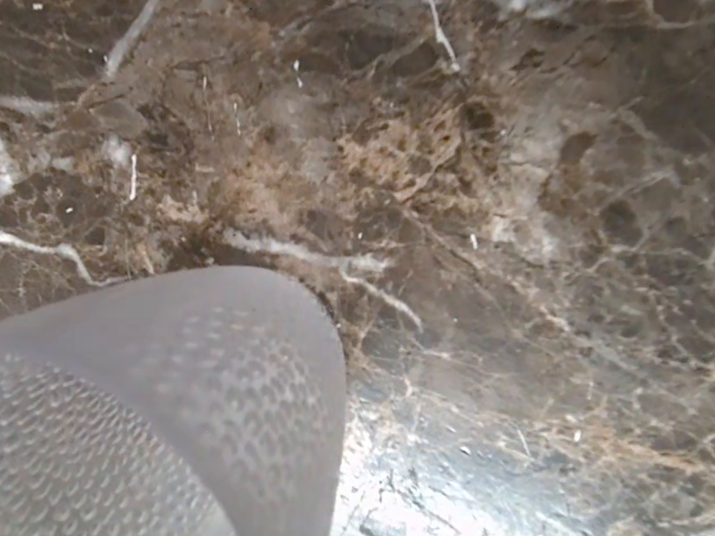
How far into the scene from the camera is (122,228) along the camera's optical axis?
0.174m

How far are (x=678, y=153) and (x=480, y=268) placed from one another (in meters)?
0.050

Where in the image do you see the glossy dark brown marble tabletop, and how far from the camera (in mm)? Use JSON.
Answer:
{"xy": [445, 513], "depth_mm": 174}

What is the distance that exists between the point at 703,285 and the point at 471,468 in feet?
0.237

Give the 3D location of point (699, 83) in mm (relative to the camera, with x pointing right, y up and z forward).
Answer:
(75, 38, 142)

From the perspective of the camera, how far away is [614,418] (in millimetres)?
161

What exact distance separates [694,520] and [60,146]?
0.201 metres

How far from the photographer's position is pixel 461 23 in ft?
0.483

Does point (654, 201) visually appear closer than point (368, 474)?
Yes

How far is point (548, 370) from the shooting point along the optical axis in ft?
0.528

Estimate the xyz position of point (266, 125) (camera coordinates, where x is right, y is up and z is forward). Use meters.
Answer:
(-0.026, 0.036, 0.160)

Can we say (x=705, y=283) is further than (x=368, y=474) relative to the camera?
No

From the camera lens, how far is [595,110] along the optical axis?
146mm

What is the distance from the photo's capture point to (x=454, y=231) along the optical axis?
15.8cm

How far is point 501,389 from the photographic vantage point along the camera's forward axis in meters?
0.164

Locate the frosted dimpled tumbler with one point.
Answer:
[81, 503]

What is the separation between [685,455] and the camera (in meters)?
0.160

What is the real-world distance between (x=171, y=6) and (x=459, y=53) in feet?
0.255
